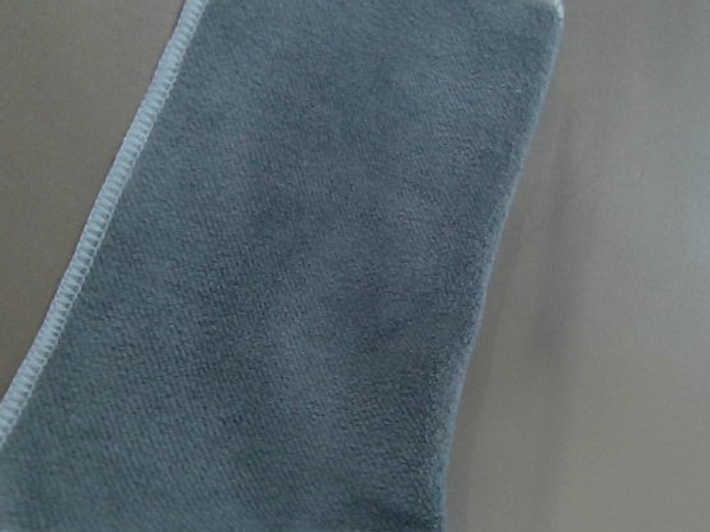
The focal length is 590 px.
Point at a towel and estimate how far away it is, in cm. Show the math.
Pixel: (233, 396)
Opposite edges: (82, 235), (477, 324)
Size in pixels = sqrt((477 - 82)^2 + (324 - 235)^2) = 405 px
True size: about 14.0 cm
Distance = focal length * true size / size in pixels = 590 * 14.0 / 405 = 20.4 cm
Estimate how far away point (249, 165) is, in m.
0.192
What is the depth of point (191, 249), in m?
0.183
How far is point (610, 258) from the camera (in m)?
0.289
